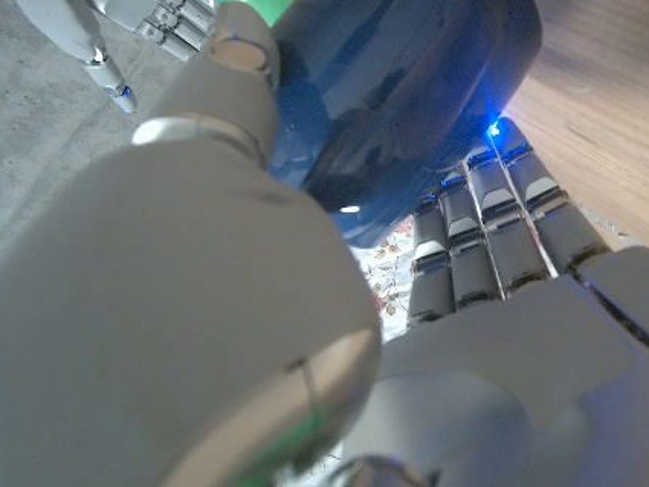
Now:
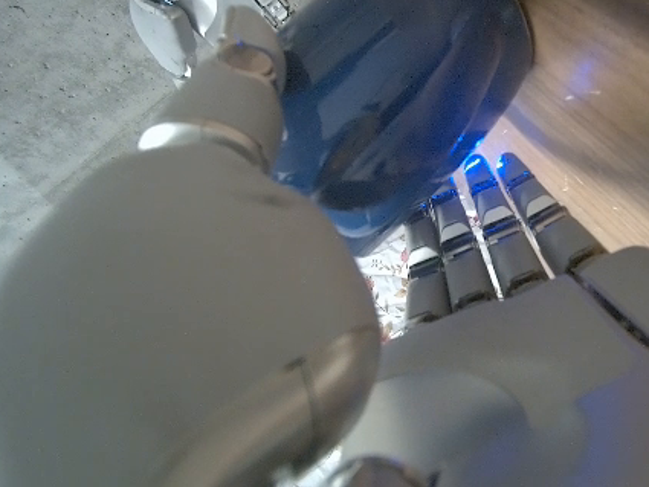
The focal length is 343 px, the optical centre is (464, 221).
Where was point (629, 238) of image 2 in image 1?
[547, 69]
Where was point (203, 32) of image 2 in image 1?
[103, 9]
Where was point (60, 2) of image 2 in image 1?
out of view
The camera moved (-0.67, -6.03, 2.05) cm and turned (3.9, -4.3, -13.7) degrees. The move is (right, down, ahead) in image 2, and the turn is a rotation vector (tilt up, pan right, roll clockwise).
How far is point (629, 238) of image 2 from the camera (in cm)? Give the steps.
Same point in image 1: (547, 69)
Lens distortion: small, but non-square pixels can throw off triangulation
Depth by eye ~ 17.8 cm
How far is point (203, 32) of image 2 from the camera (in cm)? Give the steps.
Same point in image 1: (103, 9)
Lens distortion: small, but non-square pixels can throw off triangulation
Depth by eye ~ 33.2 cm
